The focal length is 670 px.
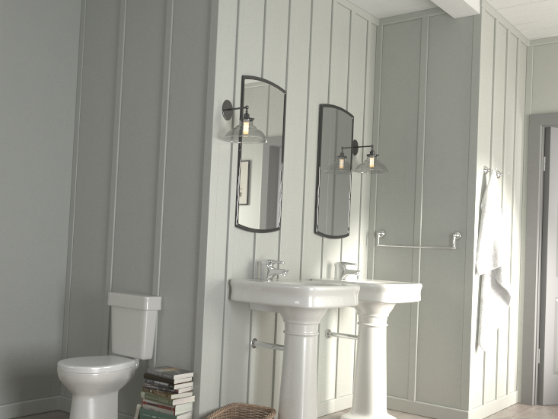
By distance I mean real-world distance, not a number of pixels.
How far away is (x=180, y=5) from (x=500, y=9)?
2315mm

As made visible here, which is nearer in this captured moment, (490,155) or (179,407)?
(179,407)

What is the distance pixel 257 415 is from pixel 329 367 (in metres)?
0.80

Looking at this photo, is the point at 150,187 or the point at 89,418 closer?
the point at 89,418

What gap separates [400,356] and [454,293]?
23.0 inches

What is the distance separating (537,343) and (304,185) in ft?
7.73

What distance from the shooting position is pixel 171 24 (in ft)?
12.3

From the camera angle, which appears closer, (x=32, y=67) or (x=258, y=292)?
(x=258, y=292)

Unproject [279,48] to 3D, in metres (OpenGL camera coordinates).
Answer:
(0.00, 0.95, -4.02)

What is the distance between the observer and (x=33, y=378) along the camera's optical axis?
395cm

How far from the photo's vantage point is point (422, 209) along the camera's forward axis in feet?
15.5

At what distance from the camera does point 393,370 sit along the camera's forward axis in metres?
4.75

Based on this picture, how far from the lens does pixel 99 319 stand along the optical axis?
3.95 m

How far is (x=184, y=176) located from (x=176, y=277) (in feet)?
1.81

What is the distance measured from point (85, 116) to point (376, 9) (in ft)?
7.09

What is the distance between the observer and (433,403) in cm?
457

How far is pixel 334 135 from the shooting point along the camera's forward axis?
14.8ft

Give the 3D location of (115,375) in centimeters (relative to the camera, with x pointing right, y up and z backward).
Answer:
(-84, -86, -340)

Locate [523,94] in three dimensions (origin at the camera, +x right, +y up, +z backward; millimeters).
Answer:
(1866, 877, -5359)

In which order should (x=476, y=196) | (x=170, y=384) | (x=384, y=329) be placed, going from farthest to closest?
(x=476, y=196) → (x=384, y=329) → (x=170, y=384)

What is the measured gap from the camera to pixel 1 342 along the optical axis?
3778mm

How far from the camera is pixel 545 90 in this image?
5330mm

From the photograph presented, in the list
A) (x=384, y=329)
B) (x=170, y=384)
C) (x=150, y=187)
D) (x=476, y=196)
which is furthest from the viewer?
(x=476, y=196)
